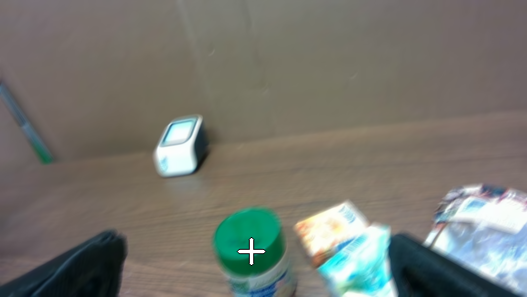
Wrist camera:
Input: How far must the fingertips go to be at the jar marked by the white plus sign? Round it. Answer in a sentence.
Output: That's about 15 cm.
